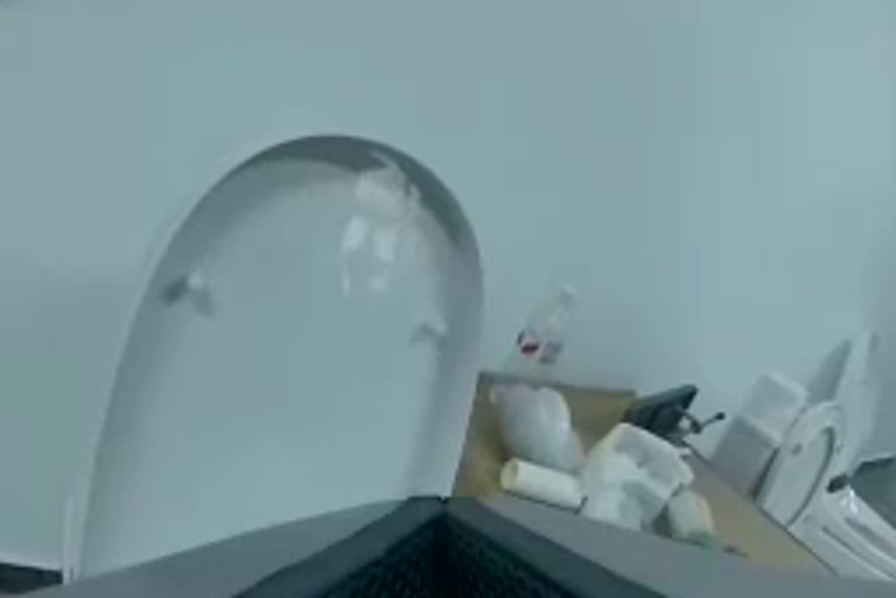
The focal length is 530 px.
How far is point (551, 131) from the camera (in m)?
0.781
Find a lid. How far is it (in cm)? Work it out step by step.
Location: (295, 344)
Opposite edges: (112, 376), (480, 291)
Size in the image = √((480 - 112)² + (376 - 291)²) = 378 px
True size ≈ 36.1 cm
Depth = focal length · true size / size in the image = 530 · 36.1 / 378 = 50.6 cm
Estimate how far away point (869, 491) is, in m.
2.181
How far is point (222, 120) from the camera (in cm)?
61.7
